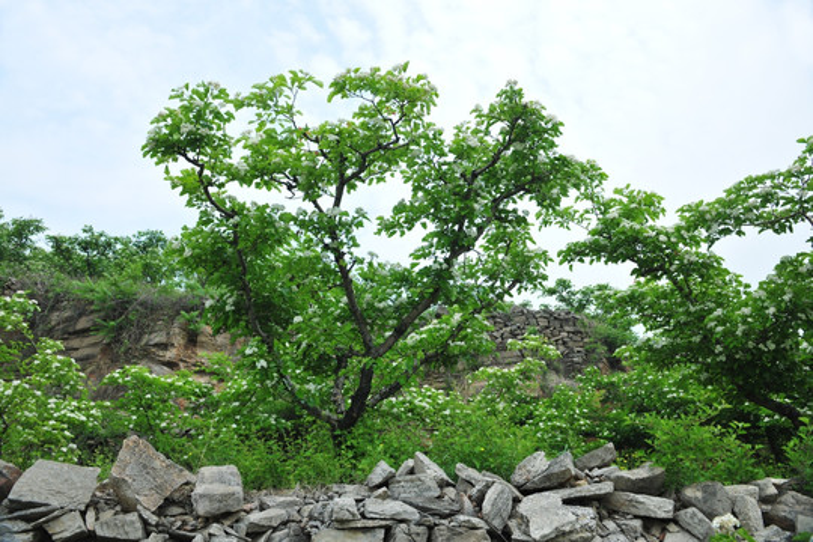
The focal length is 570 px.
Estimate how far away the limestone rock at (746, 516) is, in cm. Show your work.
Opposite edges: (739, 494), (757, 533)
Physical span ≈ 37.5 cm
Span in pixels = √((757 - 739)² + (533 - 494)²) = 43 px
Distance from the camera = focal length × physical span / span in pixels = 570 × 37.5 / 43 = 497.1 cm
